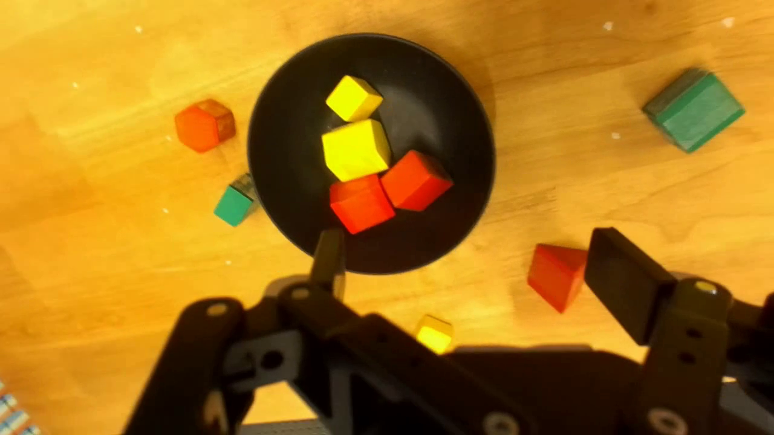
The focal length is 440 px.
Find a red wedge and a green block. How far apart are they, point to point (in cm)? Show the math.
Red wedge: pixel (556, 278), depth ≈ 35.2 cm
Green block: pixel (695, 114), depth ≈ 28.7 cm
Difference in the image plane ≈ 13.2 cm
Depth difference = 35.2 − 28.7 = 6.5 cm
Total distance = √(difference in the image plane² + depth difference²) = √(13.2² + 6.5²) = 14.7 cm
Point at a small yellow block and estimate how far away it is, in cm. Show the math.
Position in the image: (434, 334)
Edges: (417, 325), (452, 342)
Apparent span = √((452 − 417)² + (342 − 325)²) = 39 px
Real span ≈ 3.6 cm
Distance = focal length × real span ÷ apparent span = 440 × 3.6 ÷ 39 = 40.6 cm
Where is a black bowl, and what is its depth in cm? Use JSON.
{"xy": [423, 115], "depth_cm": 34.2}
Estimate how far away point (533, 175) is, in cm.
35.3
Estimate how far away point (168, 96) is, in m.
0.378
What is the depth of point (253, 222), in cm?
41.3
